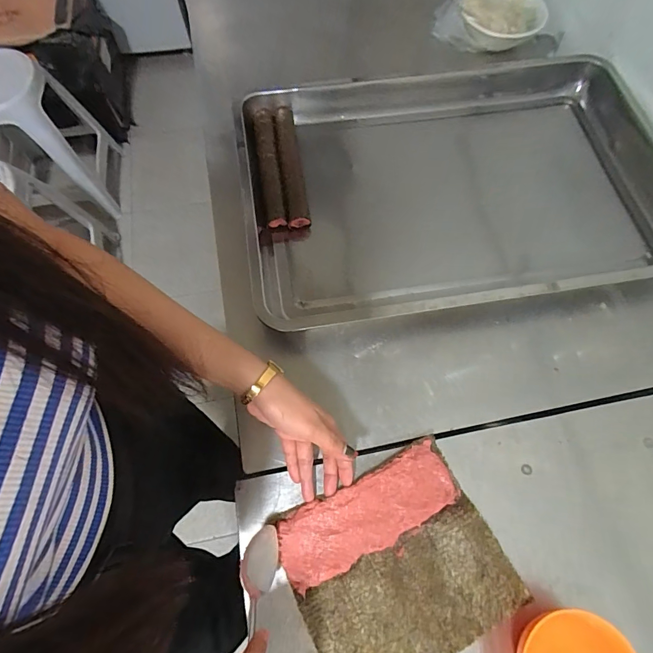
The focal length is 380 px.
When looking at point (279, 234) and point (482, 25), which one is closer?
point (279, 234)

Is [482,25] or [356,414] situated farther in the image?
[482,25]

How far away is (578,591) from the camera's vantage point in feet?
1.250

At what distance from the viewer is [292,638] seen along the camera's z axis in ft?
1.172

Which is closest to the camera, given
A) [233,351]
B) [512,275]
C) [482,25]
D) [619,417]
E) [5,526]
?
[5,526]

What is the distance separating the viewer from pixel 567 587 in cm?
38.3

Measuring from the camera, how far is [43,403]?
0.168 m

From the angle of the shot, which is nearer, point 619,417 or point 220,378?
point 220,378

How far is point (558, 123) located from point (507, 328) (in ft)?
1.227

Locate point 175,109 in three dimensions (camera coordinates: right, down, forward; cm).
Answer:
(-65.7, -94.4, 169.3)

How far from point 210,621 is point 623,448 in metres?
0.577

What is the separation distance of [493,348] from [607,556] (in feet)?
0.799

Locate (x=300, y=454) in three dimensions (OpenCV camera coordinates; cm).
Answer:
(-2.7, 13.4, 39.9)

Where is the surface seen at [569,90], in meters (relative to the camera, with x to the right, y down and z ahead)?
(0.379, -0.367, 0.600)

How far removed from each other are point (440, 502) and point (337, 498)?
0.347 ft

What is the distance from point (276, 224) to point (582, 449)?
1.508 feet

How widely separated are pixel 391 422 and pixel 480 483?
0.113m

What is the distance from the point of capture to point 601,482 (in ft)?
1.362

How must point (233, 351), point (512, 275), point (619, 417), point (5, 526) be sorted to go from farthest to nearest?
point (512, 275), point (619, 417), point (233, 351), point (5, 526)

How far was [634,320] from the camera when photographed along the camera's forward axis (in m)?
0.497

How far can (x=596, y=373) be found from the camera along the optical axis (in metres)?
0.466

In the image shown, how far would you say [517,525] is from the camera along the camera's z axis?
0.398 meters

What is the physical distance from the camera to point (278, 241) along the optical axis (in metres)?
0.552
